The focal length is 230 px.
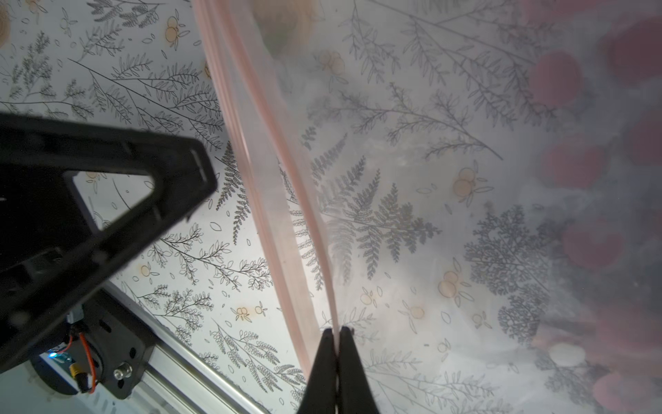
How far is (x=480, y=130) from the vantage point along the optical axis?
13.6 centimetres

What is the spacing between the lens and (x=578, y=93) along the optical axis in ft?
0.408

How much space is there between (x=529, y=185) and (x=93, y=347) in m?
0.358

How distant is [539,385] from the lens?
142mm

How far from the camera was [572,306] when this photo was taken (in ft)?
0.441

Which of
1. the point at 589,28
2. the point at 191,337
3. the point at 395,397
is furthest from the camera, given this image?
the point at 191,337

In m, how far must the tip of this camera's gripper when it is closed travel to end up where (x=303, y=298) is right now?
0.076

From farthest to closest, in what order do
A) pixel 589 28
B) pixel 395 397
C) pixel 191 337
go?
pixel 191 337 > pixel 395 397 > pixel 589 28

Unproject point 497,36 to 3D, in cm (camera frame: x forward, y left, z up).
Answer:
(13.0, -9.1, 9.0)

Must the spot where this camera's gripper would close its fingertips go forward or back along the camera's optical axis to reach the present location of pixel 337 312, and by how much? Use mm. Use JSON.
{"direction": "forward", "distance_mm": 69}

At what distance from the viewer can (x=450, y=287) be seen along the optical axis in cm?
14.7

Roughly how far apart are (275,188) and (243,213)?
31 mm

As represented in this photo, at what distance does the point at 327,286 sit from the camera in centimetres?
16.3

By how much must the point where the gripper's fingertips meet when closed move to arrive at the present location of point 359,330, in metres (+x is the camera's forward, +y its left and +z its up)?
(0.067, -0.017, -0.029)

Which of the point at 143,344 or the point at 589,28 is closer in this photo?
the point at 589,28

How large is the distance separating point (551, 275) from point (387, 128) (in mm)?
125

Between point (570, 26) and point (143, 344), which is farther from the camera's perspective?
point (143, 344)

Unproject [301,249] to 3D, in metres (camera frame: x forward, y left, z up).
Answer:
(0.166, 0.024, -0.027)

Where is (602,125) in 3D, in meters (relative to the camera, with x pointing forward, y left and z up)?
(0.124, -0.143, 0.042)

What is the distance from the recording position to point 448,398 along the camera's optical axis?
0.154m

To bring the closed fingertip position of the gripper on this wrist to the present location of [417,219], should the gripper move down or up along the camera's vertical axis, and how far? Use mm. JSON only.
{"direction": "up", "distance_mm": 44}

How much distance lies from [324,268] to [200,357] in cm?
13.5

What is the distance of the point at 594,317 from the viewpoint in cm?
13.3

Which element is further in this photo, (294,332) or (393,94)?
(294,332)

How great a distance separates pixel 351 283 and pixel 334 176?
70 mm

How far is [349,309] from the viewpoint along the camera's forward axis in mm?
163

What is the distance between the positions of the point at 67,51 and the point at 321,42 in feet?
0.715
